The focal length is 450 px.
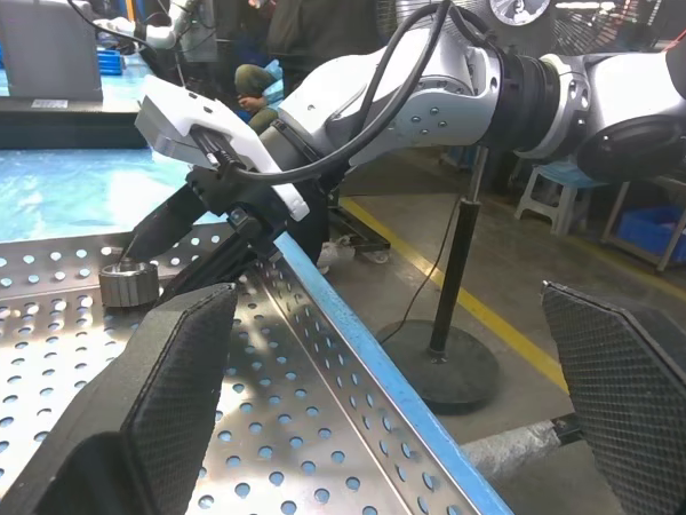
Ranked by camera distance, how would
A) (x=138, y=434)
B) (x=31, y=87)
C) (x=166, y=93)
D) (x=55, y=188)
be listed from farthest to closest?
(x=31, y=87) > (x=55, y=188) > (x=166, y=93) > (x=138, y=434)

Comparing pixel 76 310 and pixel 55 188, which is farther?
pixel 55 188

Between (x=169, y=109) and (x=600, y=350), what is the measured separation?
220mm

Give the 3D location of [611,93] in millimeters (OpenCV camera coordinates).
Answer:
(172, -106, 287)

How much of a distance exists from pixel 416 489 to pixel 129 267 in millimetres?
222

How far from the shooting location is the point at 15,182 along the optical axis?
0.47m

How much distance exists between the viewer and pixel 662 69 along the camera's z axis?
0.27 metres

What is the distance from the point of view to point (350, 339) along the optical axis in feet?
0.93

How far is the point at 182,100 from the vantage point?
239 millimetres

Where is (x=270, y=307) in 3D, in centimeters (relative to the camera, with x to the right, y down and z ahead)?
(-4.9, 3.4, 29.8)

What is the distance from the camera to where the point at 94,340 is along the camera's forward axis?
256 mm

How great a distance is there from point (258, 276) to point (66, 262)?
12.9 cm

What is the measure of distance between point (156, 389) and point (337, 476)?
150 millimetres

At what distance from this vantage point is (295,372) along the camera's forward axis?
0.25m

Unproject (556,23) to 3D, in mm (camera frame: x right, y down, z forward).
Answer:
(382, -421, 800)

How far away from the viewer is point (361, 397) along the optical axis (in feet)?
0.72

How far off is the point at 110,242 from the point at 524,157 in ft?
0.99

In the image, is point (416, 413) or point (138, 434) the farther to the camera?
point (416, 413)

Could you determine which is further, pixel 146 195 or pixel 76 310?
pixel 146 195

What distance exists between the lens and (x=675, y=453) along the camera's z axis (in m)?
0.06

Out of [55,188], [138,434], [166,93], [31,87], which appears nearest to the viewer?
[138,434]

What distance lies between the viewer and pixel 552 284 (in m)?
0.10

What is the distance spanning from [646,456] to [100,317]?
0.936 ft
